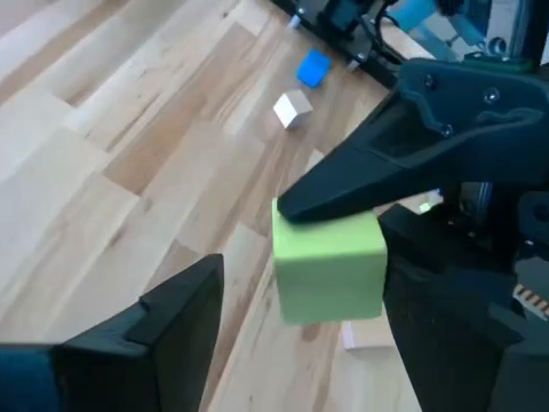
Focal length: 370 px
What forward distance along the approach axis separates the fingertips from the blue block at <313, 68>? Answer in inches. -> About 17.0 inches, forward only.
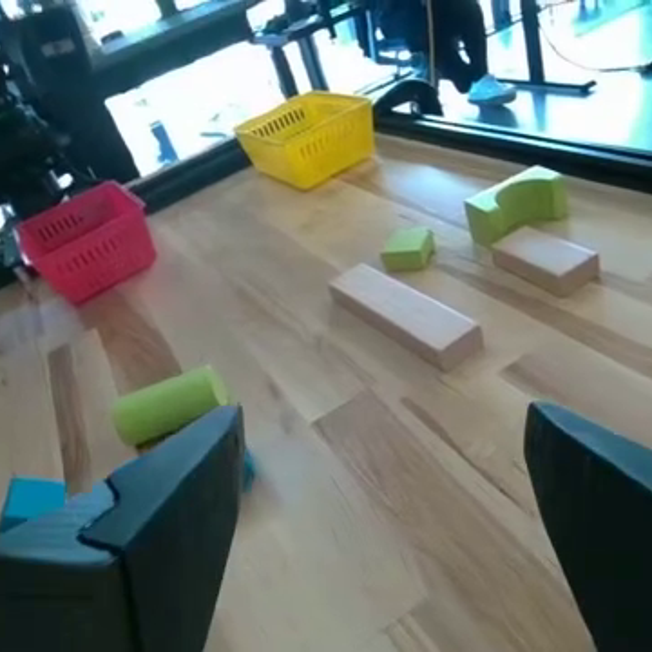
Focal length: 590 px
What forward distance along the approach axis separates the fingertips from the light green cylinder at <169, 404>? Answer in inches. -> About 7.9 inches, forward only.
